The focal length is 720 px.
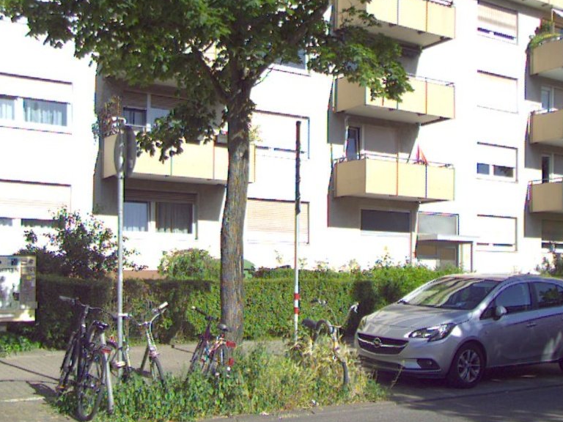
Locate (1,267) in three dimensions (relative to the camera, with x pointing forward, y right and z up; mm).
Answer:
(11126, -4499, -854)

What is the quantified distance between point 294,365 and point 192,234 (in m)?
13.4

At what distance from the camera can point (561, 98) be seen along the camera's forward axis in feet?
108

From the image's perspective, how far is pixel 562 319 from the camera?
11281mm

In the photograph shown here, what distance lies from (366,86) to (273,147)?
14.2 meters

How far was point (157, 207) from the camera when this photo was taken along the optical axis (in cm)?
2129

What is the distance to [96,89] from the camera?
1988 centimetres

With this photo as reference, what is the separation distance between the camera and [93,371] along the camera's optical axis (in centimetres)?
712

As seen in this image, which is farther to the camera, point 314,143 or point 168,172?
point 314,143

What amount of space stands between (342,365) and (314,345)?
1.51 ft

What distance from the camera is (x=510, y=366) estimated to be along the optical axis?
36.8ft

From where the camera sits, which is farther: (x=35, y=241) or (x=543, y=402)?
(x=35, y=241)

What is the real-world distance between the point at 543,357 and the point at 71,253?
9105 mm

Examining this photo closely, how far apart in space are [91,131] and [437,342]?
13.0 m

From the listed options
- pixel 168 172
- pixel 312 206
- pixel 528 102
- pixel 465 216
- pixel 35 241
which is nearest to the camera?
pixel 35 241

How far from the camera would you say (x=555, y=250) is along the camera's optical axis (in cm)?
3191

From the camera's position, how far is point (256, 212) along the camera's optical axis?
2310 centimetres

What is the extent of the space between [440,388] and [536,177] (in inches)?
909

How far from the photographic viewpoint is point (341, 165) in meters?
24.4

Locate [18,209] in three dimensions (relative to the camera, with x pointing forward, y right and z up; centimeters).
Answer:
(1879, -710, 5)

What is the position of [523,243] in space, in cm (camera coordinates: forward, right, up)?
(3096, 975, -133)

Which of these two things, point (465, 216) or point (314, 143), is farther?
point (465, 216)

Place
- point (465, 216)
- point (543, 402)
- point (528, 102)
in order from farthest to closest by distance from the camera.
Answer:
point (528, 102) > point (465, 216) > point (543, 402)
